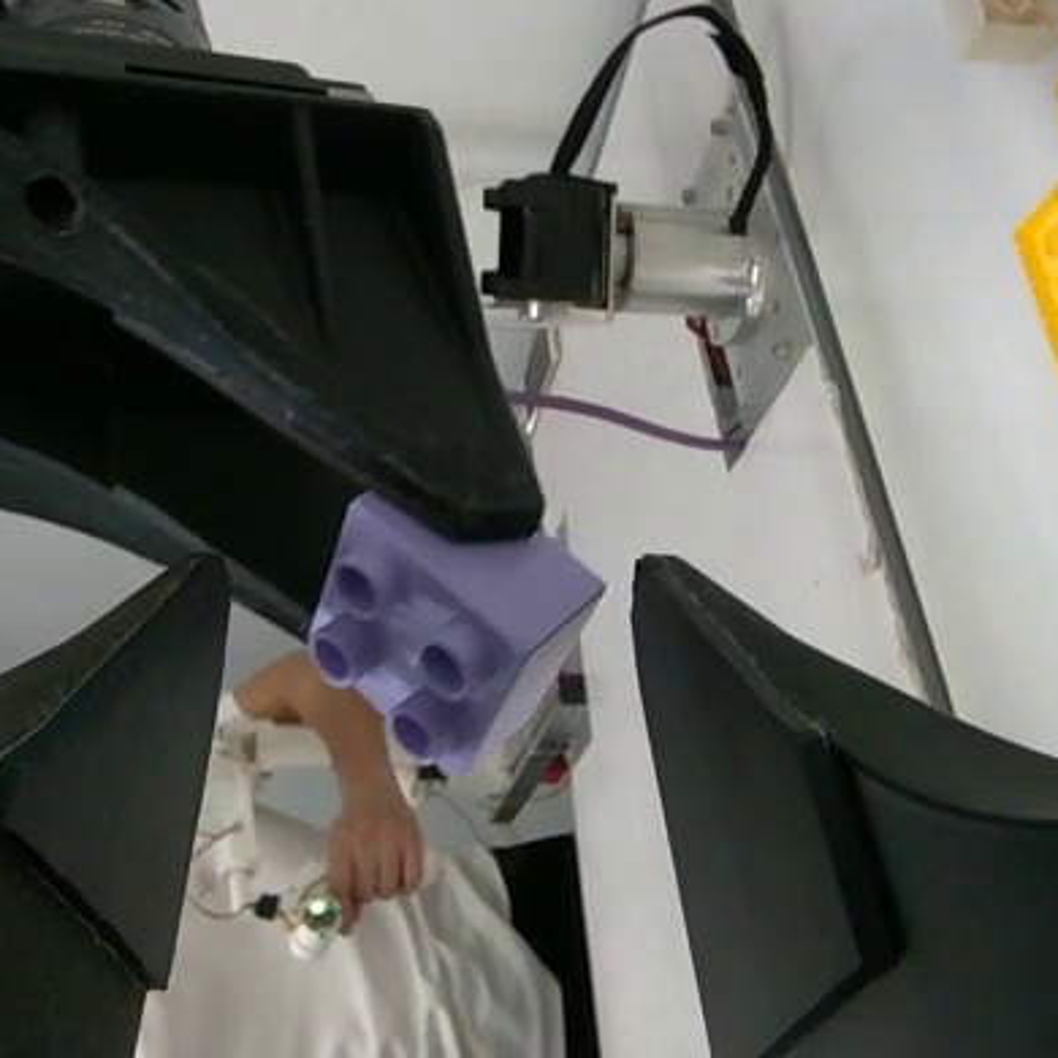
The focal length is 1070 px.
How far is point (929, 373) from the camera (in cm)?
45.9
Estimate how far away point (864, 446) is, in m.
0.51
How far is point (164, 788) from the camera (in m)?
0.11
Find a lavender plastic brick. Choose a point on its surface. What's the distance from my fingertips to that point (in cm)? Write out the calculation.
Where the fingertips would meet: pixel (428, 575), depth: about 14.9 cm
Lavender plastic brick: pixel (457, 636), depth: about 13.5 cm
Ahead = object depth - fingertip depth = 13.5 - 14.9 = -1.4 cm
Right of the fingertips: about 0.4 cm
Down from the fingertips: about 0.6 cm
Straight-line distance = sqrt(ahead^2 + right^2 + down^2) = sqrt((-1.4)^2 + 0.4^2 + 0.6^2) = 1.6 cm
